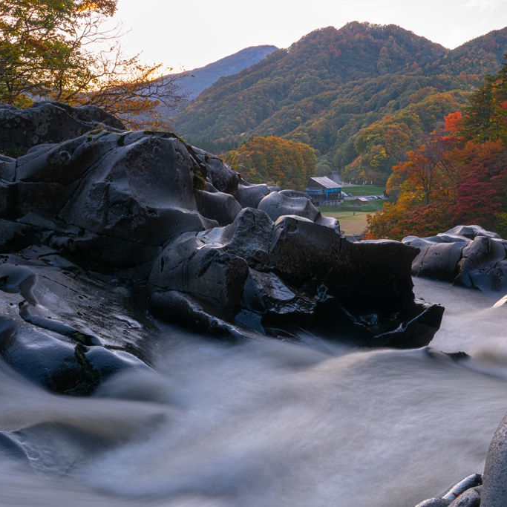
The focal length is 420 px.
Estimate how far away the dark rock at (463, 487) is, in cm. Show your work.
Edges: (441, 498), (481, 475)
True size ≈ 30.5 cm
Size in the image = √((481 − 441)² + (498 − 475)²) = 46 px
Distance = focal length × true size / size in the image = 420 × 30.5 / 46 = 278.5 cm
